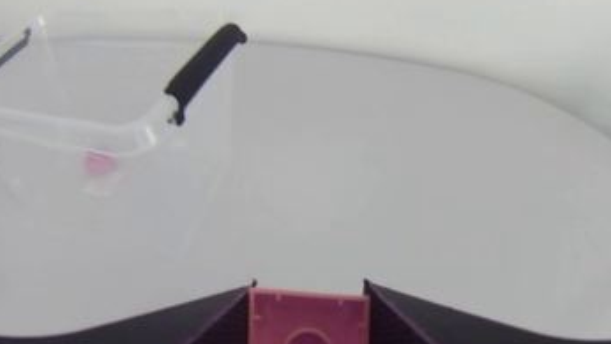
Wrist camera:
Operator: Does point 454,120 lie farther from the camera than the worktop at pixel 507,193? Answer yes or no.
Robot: yes
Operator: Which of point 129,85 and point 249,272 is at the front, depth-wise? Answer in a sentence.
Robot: Point 129,85 and point 249,272 differ in depth, and the closer of them is point 249,272.
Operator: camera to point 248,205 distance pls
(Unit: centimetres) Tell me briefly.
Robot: The image puts point 248,205 at a depth of 41.1 cm.
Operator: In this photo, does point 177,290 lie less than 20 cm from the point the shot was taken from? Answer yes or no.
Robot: no
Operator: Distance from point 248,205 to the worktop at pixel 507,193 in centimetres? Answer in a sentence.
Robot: The distance from the worktop at pixel 507,193 to point 248,205 is 29.8 cm.
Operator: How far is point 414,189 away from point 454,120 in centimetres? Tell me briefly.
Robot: Point 414,189 and point 454,120 sit about 15.4 cm from each other.
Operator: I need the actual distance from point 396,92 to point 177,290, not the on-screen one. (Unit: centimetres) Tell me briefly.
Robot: The distance separating point 396,92 and point 177,290 is roughly 39.9 cm.
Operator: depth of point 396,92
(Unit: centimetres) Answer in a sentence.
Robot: The estimated depth of point 396,92 from the camera is 56.3 cm.
